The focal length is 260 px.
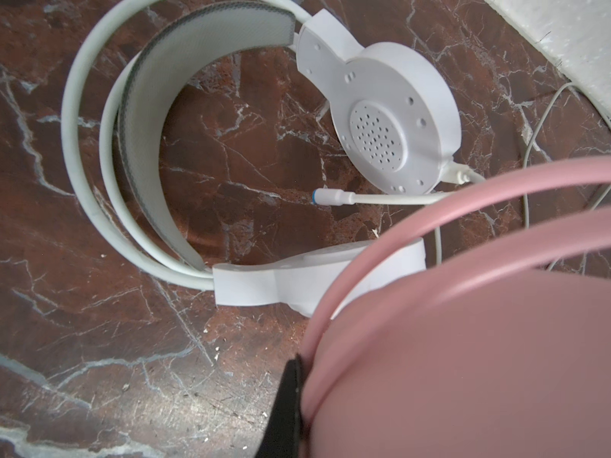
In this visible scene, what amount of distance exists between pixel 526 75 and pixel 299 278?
381mm

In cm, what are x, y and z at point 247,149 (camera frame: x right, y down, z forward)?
(-4.5, -5.9, 20.1)

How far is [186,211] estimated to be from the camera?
0.610 feet

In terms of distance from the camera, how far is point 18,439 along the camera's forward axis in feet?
0.505

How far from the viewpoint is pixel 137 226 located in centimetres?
16.5

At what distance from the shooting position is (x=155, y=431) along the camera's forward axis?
0.587ft

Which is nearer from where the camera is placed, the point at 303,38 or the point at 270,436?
the point at 270,436

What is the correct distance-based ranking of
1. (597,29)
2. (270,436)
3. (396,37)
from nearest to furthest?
(270,436) < (396,37) < (597,29)

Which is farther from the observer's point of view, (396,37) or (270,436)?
(396,37)

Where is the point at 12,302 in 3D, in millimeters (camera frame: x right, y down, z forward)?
(-177, 41, 153)

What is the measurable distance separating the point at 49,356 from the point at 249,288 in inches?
5.36

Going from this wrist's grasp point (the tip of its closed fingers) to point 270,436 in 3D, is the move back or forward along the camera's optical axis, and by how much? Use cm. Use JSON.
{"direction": "back", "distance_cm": 3.0}

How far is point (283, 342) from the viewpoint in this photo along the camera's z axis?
21.0cm

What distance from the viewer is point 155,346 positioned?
179mm

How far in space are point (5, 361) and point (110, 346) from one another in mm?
52

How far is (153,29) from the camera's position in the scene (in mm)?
179

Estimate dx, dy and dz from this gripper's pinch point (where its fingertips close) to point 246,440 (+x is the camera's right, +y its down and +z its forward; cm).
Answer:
(-4.4, 10.3, 10.6)

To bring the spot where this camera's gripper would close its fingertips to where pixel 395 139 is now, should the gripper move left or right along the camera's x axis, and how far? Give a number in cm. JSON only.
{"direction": "right", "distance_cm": 5.9}

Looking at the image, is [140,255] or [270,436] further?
[140,255]

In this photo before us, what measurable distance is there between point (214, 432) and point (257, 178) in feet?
0.599

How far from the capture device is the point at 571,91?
1.132 ft

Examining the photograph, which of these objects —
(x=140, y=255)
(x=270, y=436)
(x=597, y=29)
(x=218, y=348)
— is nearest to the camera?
(x=270, y=436)

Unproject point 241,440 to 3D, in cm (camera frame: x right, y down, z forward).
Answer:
(-4.9, 15.3, 19.9)

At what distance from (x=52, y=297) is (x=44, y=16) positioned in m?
0.164

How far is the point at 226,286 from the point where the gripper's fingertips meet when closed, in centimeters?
6.8

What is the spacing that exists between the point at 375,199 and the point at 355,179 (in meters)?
0.101

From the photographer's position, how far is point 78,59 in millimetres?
133
